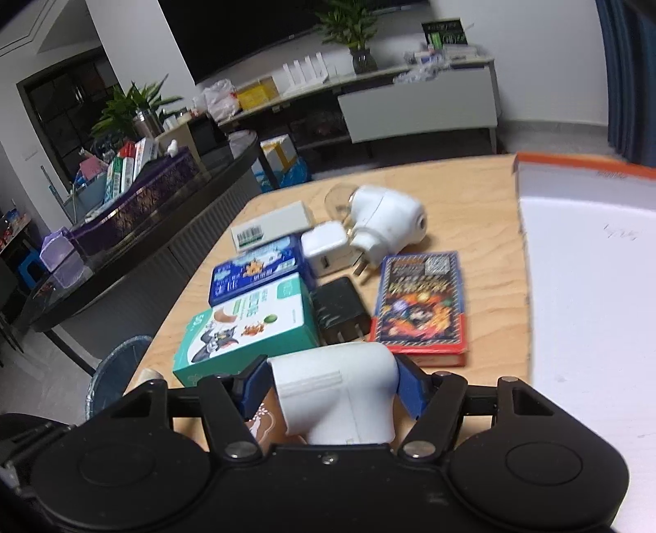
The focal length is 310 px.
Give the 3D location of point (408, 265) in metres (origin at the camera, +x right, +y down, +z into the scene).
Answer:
(0.058, -0.016, 0.218)

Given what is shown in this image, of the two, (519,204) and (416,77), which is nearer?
(519,204)

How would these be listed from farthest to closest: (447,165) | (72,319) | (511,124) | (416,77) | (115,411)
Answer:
(511,124)
(416,77)
(72,319)
(447,165)
(115,411)

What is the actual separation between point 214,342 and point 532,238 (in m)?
0.264

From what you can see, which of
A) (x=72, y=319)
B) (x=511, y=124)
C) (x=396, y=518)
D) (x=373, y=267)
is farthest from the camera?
(x=511, y=124)

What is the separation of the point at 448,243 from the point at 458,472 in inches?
9.02

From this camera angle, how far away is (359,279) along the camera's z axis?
252 millimetres

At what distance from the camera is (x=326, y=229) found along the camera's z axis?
271mm

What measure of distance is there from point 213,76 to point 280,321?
1944 millimetres

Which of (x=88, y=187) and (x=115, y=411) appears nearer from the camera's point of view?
(x=115, y=411)

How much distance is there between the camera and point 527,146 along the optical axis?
1.113 m

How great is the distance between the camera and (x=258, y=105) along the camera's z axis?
1.322 metres

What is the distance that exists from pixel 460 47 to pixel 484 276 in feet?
4.527

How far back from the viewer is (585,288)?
16.3 cm

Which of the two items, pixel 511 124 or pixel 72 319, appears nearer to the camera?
pixel 72 319

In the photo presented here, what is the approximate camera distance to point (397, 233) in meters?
0.228

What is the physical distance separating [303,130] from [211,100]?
537 mm

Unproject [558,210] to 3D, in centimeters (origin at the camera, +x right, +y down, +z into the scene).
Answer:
(21.9, -7.4, 22.5)

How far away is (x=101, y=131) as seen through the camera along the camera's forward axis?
563mm

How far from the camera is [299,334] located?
0.586 ft

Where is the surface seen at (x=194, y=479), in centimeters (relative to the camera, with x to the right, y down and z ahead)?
(-2.5, 3.5, 4.4)

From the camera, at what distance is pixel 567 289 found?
16.9 centimetres

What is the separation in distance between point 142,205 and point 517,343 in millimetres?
503
